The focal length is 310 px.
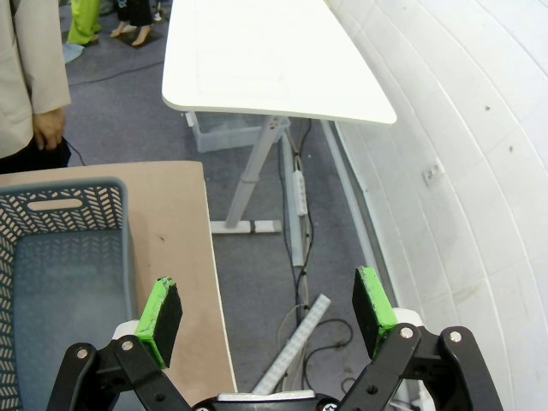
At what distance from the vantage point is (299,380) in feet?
4.00

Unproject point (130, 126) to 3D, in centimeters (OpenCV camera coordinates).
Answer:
(-80.4, -48.7, 157.4)

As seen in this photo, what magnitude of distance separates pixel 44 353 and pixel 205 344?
9.29 inches

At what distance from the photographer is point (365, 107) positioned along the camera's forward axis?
0.75m

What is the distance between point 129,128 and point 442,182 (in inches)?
62.85

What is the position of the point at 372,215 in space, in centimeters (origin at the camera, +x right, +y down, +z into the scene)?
(53.6, 1.0, 166.2)

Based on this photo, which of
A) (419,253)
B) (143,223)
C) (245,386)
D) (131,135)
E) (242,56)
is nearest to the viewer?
(143,223)

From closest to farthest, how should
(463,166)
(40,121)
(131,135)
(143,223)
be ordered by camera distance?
(143,223) → (40,121) → (463,166) → (131,135)

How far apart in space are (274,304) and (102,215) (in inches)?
42.57

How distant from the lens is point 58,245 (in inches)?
15.23

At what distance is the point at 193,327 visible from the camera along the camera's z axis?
39.9 cm

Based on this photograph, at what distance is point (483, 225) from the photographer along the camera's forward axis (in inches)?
38.97

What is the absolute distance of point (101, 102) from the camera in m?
1.59

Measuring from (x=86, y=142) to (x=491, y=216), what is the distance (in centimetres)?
191.4

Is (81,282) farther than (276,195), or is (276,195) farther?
(276,195)

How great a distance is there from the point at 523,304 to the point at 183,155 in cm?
167.5

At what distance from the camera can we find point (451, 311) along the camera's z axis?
3.707 ft

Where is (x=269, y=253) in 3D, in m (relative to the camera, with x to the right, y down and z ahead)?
(-0.025, 0.191, 1.472)

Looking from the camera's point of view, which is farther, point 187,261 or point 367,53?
point 367,53

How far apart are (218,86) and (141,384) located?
25.83 inches

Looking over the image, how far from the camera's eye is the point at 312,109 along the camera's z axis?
26.97 inches

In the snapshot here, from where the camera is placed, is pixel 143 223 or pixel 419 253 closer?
pixel 143 223

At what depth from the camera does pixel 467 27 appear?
922 mm
